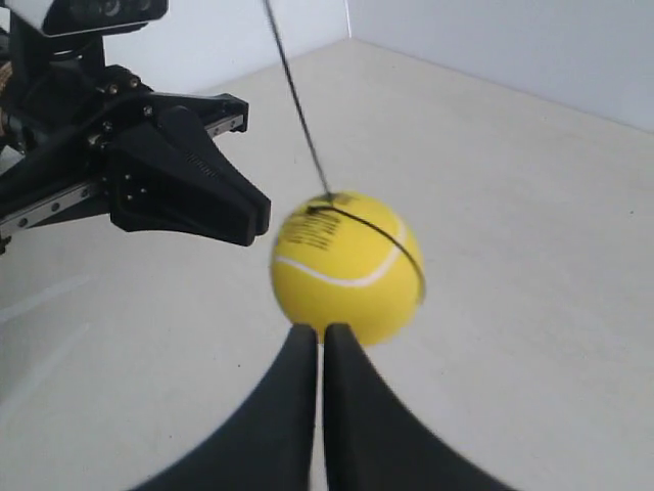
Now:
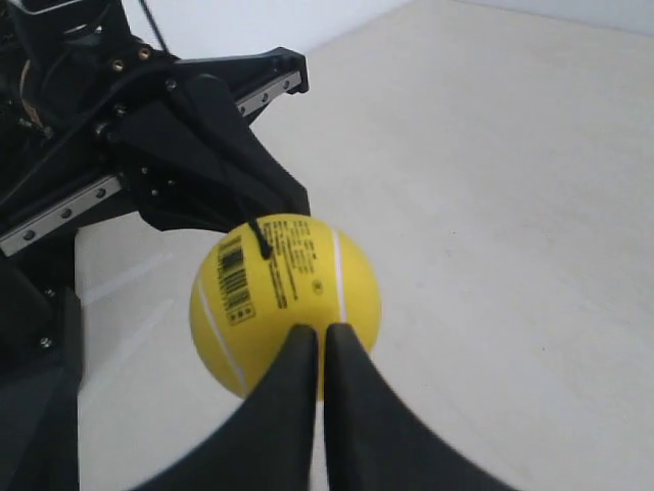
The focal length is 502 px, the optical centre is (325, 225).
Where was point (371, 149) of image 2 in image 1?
[297, 182]
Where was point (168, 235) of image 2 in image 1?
[88, 257]
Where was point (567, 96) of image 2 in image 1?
[471, 147]
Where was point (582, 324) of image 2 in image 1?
[475, 352]
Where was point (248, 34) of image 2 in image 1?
[180, 58]
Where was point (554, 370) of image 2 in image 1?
[450, 393]
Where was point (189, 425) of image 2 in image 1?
[105, 450]
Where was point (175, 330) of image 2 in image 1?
[92, 355]
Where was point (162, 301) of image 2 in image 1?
[79, 324]
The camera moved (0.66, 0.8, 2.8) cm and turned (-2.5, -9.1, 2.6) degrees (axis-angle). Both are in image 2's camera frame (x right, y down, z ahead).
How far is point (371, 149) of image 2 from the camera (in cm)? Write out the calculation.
In image 1: (297, 182)
Lens distortion: small
With the camera's turn undone = (297, 182) rotated by (2.5, 9.1, -2.6) degrees = (375, 159)
Shift in y = 159 - 149 = 10 px
Pixels from centre = 159 - 225 = -66 px
Depth = (focal length * move down - pixels from centre * move ahead) / shift = (502 * 0.8 - (-66) * 2.8) / 10 = (401.6 - (-184.8)) / 10 = 586.4 / 10 = 58.6 cm
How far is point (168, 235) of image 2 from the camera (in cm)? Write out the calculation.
In image 1: (88, 257)
Lens distortion: small
With the camera's turn undone = (88, 257) rotated by (2.5, 9.1, -2.6) degrees = (181, 242)
Shift in x = 181 - 168 = 13 px
Pixels from centre = 181 - 325 = -144 px
Depth = (focal length * move right - pixels from centre * move ahead) / shift = (502 * 0.66 - (-144) * 2.8) / 13 = (331.32 - (-403.2)) / 13 = 734.52 / 13 = 56.5 cm
